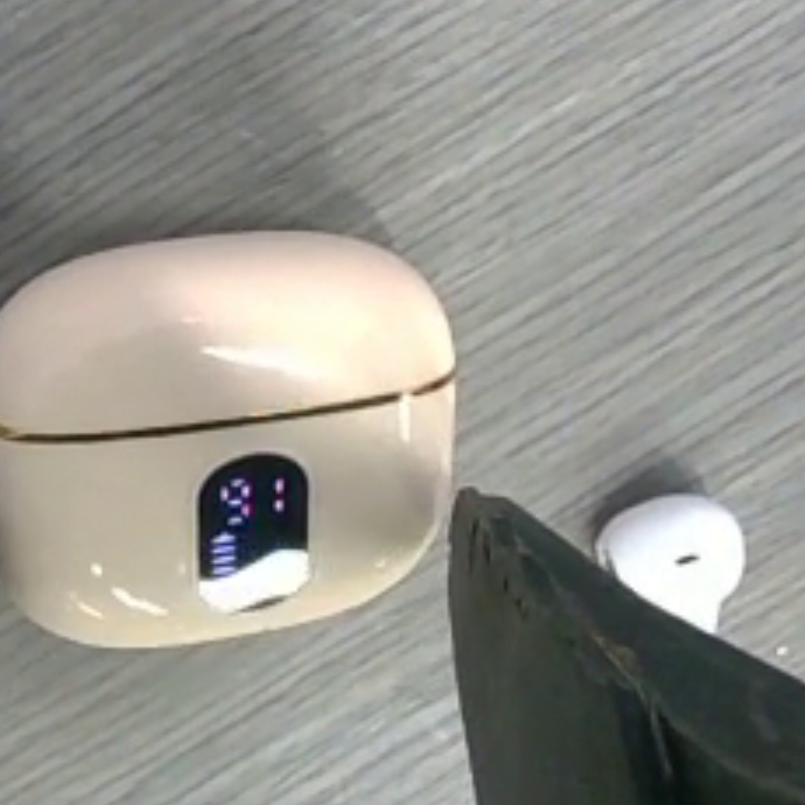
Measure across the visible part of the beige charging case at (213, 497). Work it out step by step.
True span ≈ 4.3 cm
Edge pixels: (213, 236), (213, 638)
Span in pixels = 638 - 236 = 402 px
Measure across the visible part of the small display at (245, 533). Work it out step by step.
True span ≈ 1.1 cm
Edge pixels: (201, 533), (306, 533)
Span in pixels = 306 - 201 = 105 px
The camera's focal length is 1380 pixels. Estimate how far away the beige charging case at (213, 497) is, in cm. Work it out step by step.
Depth = focal length * true span / span in pixels = 1380 * 4.3 / 402 = 14.8 cm
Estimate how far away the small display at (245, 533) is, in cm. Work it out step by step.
Depth = focal length * true span / span in pixels = 1380 * 1.1 / 105 = 14.5 cm
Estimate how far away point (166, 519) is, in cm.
14.1
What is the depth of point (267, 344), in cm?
13.8
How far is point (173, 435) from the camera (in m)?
0.138
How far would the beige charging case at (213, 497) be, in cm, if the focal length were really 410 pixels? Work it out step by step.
Depth = focal length * true span / span in pixels = 410 * 4.3 / 402 = 4.4 cm
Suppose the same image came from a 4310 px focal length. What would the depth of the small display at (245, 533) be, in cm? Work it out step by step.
Depth = focal length * true span / span in pixels = 4310 * 1.1 / 105 = 45.2 cm
